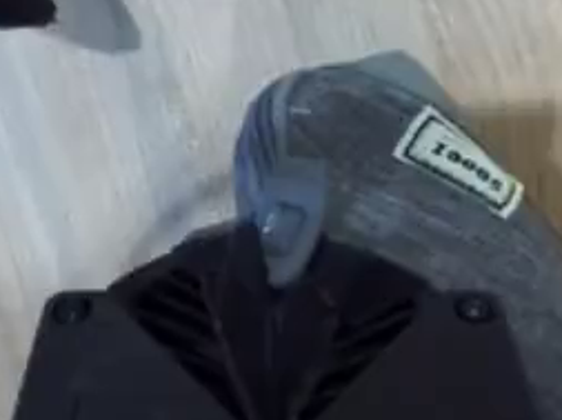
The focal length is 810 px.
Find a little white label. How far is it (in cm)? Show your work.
Pixel: (438, 147)
Opposite edges: (409, 129), (518, 202)
Apparent size = sqrt((518 - 409)^2 + (202 - 129)^2) = 131 px
Physical size ≈ 3.4 cm
Distance = focal length * physical size / apparent size = 810 * 3.4 / 131 = 21.0 cm
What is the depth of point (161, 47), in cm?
30.0
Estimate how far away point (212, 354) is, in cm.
16.0
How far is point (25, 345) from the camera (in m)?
0.327
